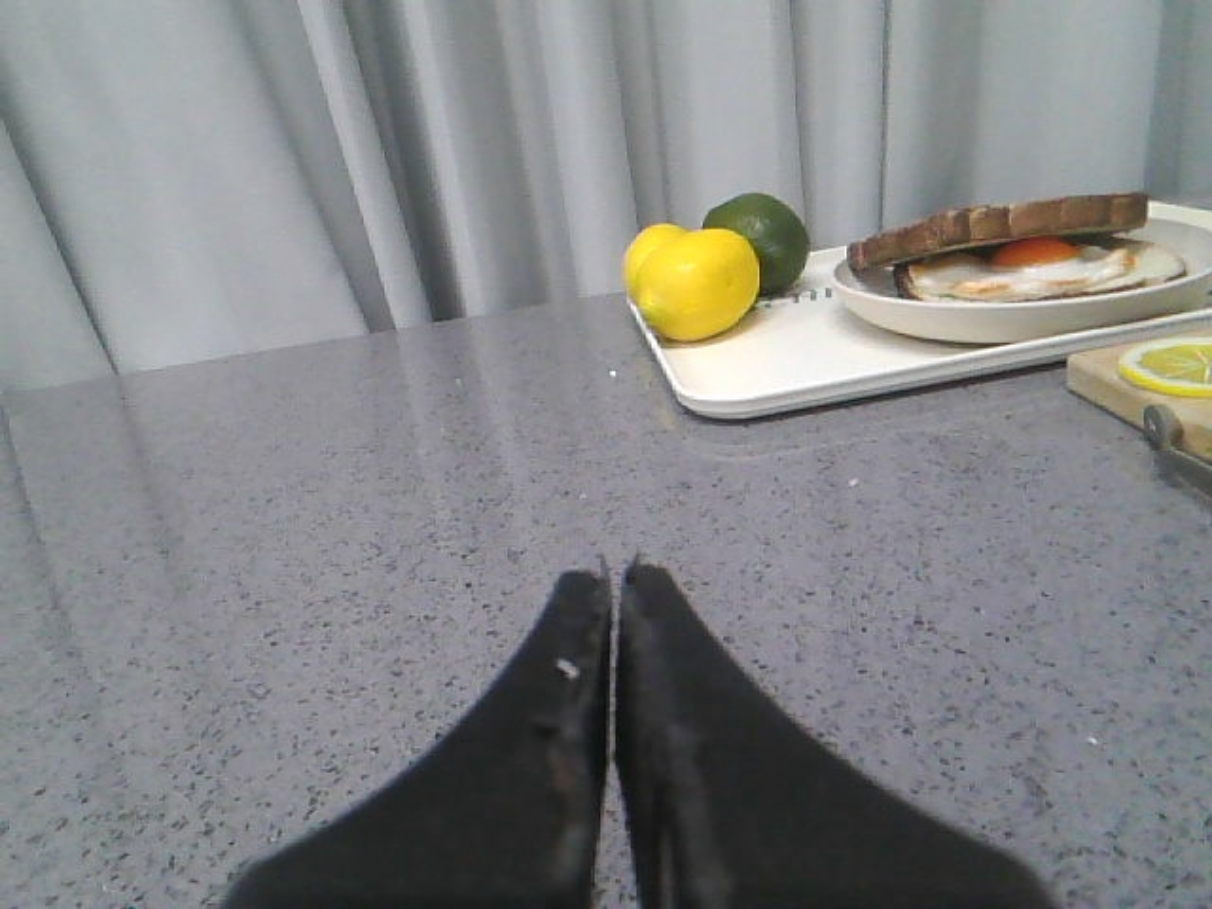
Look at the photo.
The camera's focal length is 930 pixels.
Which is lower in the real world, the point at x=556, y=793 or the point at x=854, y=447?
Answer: The point at x=854, y=447
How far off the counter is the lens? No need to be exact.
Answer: 0.16 m
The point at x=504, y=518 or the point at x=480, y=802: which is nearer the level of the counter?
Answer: The point at x=504, y=518
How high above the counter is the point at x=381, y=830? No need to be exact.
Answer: 0.12 m
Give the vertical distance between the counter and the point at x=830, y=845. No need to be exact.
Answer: 0.11 m
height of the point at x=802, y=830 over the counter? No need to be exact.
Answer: 0.11 m
